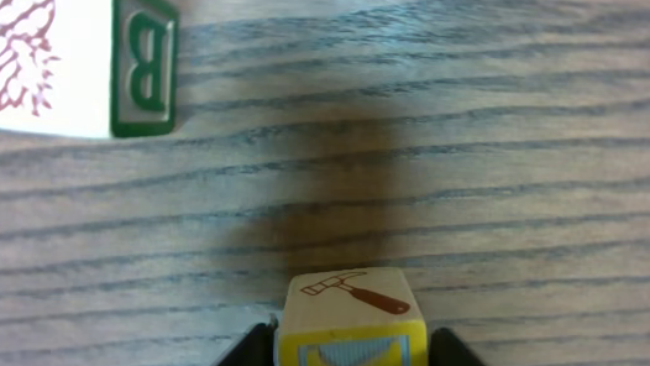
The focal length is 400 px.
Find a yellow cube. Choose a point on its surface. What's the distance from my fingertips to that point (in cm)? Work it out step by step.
Where the fingertips would meet: pixel (362, 347), depth ~ 9.5 cm
Yellow cube: pixel (351, 329), depth ~ 7.8 cm
Ahead = object depth - fingertip depth = 7.8 - 9.5 = -1.7 cm
Right of the fingertips ~ -0.2 cm
Down from the fingertips ~ -1.0 cm
Distance = sqrt(ahead**2 + right**2 + down**2) = sqrt((-1.7)**2 + (-0.2)**2 + (-1.0)**2) = 2.0 cm
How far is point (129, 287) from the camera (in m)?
0.105
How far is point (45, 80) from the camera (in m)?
0.066
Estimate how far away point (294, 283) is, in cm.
10.1
